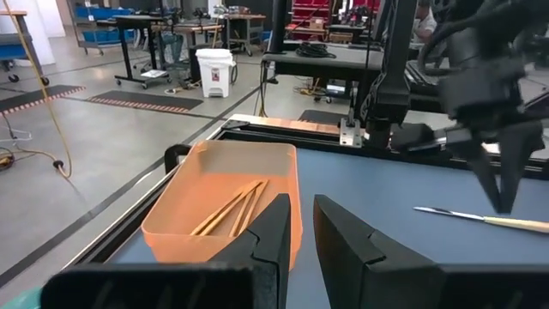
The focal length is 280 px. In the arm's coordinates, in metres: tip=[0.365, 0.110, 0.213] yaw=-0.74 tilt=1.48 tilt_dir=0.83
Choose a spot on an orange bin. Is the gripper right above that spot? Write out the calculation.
Orange bin: at (226, 164)
Spot straight below the gripper: below the picture
Gap right in the picture ≈ -0.104 m
Gap up in the picture ≈ 0.387 m
Picture right, in the arm's axes = (cos(yaw), sin(yaw)) = (cos(-0.74), sin(-0.74)) = (0.738, -0.674)
Picture up, in the arm's axes = (-sin(yaw), cos(yaw)) = (0.674, 0.738)
Move = gap right × picture right + gap up × picture up = -0.104 × (0.738, -0.674) + 0.387 × (0.674, 0.738) = (0.184, 0.356) m
Goal = tip + move = (0.365, 0.110) + (0.184, 0.356) = (0.549, 0.466) m
Length of the move = √(0.184² + 0.356²) = 0.401 m
Lined up (within 0.02 m)? 0.401 ≥ 0.02, so no
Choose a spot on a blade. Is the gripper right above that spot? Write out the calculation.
Blade: at (435, 210)
Spot straight below the gripper: below the picture
Gap right in the picture ≈ 0.259 m
Gap up in the picture ≈ 0.290 m
Picture right, in the arm's axes = (cos(yaw), sin(yaw)) = (cos(-0.74), sin(-0.74)) = (0.738, -0.674)
Picture up, in the arm's axes = (-sin(yaw), cos(yaw)) = (0.674, 0.738)
Move = gap right × picture right + gap up × picture up = 0.259 × (0.738, -0.674) + 0.290 × (0.674, 0.738) = (0.387, 0.039) m
Goal = tip + move = (0.365, 0.110) + (0.387, 0.039) = (0.752, 0.149) m
Length of the move = √(0.387² + 0.039²) = 0.389 m
Lined up (within 0.02 m)? 0.389 ≥ 0.02, so no
